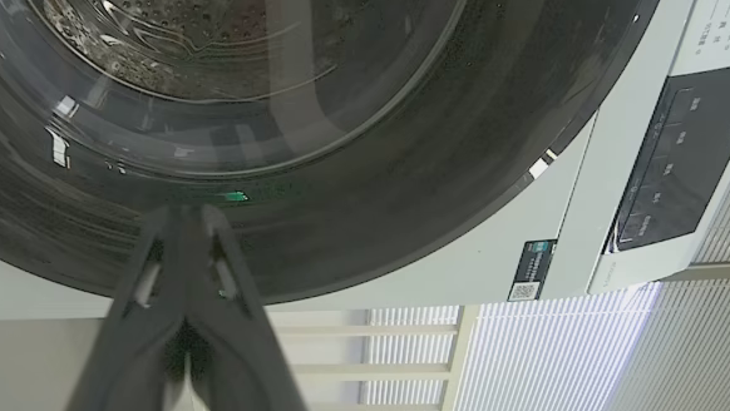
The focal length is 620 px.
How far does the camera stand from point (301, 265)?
1.468 feet

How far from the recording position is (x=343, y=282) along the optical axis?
444 mm

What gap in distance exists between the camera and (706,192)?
493mm

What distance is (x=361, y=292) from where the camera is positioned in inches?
19.44

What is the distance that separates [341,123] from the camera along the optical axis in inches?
17.45
